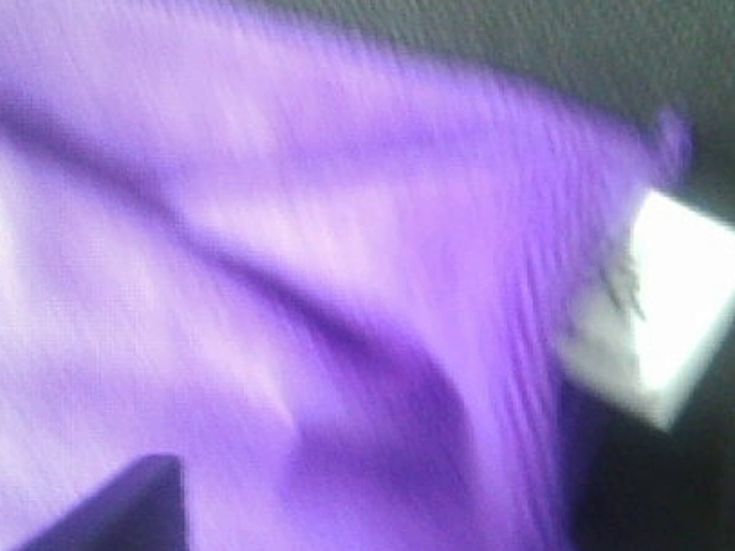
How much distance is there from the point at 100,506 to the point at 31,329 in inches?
2.87

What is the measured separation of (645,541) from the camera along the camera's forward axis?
0.452 feet

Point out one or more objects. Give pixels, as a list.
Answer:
- loose towel (232, 331)

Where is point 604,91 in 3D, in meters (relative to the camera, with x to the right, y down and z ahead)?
(0.036, -0.028, 0.137)

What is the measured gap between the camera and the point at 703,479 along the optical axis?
0.439 feet

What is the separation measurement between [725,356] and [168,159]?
0.10m

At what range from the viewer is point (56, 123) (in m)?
0.17

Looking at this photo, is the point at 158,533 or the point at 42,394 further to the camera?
the point at 42,394

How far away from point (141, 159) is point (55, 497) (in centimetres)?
6.2

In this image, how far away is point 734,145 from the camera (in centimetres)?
13.1

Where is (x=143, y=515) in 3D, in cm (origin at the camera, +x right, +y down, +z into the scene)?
(-2.5, 2.7, 10.6)

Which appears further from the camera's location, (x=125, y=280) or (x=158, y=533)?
(x=125, y=280)

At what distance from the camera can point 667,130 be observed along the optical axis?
0.438ft

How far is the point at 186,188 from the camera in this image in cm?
16.1

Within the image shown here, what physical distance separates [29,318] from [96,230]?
0.068 ft

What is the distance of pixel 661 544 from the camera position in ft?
0.45

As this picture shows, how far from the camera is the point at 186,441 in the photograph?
15.4cm
